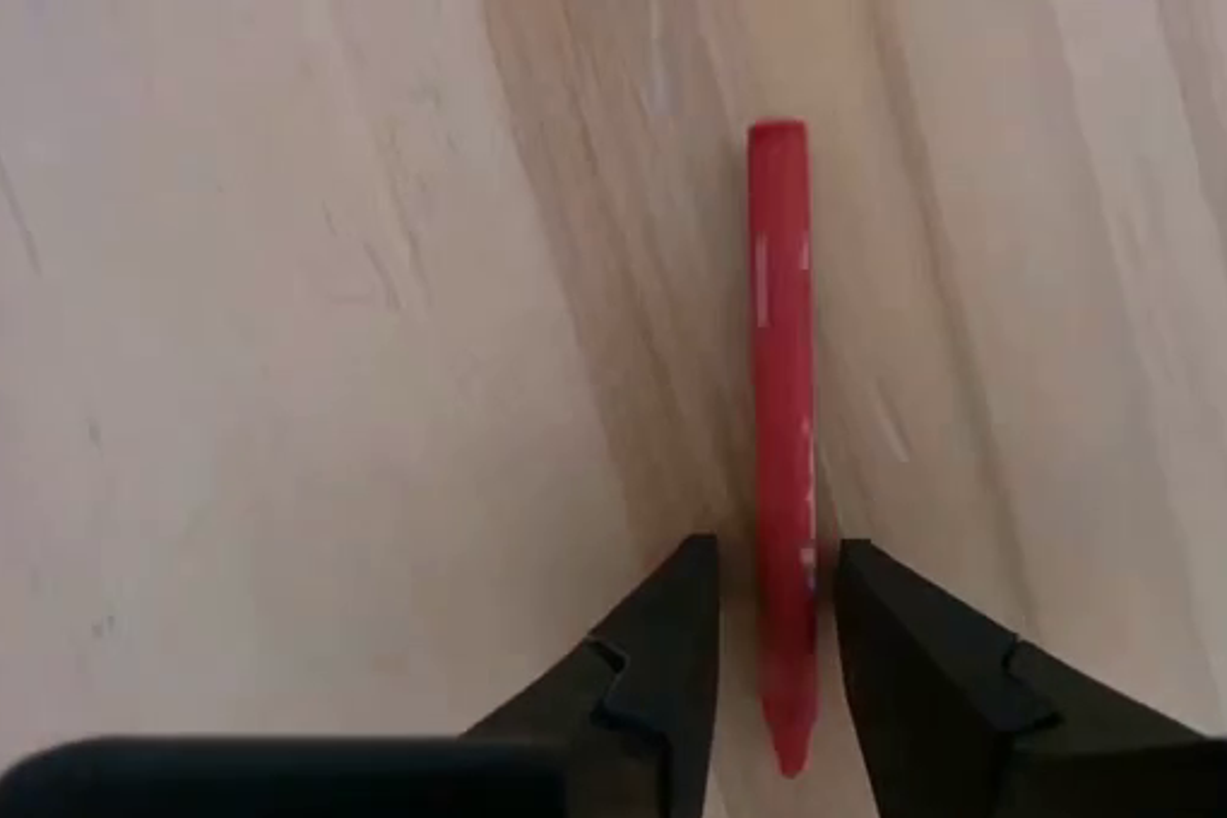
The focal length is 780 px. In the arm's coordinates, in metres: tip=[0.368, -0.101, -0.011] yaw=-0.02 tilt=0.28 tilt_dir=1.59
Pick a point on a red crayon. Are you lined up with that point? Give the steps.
Red crayon: pixel (780, 410)
Going straight down, the gripper lands at: (786, 573)
Error right in the image ~ -0.001 m
Error up in the image ~ 0.023 m
Image right, in the arm's axes = (cos(yaw), sin(yaw)) = (cos(-0.02), sin(-0.02)) = (1.000, -0.020)
Image up, in the arm's axes = (-sin(yaw), cos(yaw)) = (0.020, 1.000)
Move = error right * image right + error up * image up = -0.001 * (1.000, -0.020) + 0.023 * (0.020, 1.000) = (-0.001, 0.023) m
Target = tip + move = (0.368, -0.101) + (-0.001, 0.023) = (0.367, -0.078) m
Distance to move = sqrt((-0.001)**2 + 0.023**2) = 0.023 m
Lined up (within 0.02 m)? 0.023 >= 0.02, so no
